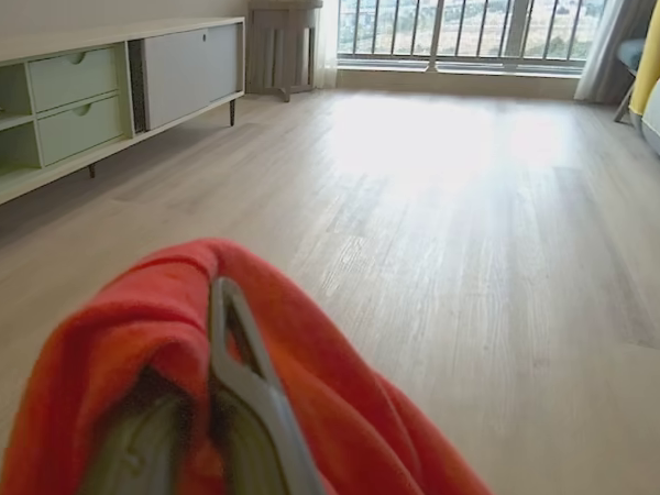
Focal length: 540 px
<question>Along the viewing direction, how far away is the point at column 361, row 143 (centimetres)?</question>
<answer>239.7 cm</answer>
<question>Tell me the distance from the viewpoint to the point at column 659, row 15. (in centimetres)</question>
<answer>240.1 cm</answer>
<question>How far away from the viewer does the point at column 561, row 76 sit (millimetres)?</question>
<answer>3268 mm</answer>
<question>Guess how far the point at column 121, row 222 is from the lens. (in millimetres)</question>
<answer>1542 mm</answer>
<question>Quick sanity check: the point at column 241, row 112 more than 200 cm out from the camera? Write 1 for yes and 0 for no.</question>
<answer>1</answer>
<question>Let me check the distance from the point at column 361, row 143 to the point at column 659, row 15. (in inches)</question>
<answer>48.8 in</answer>
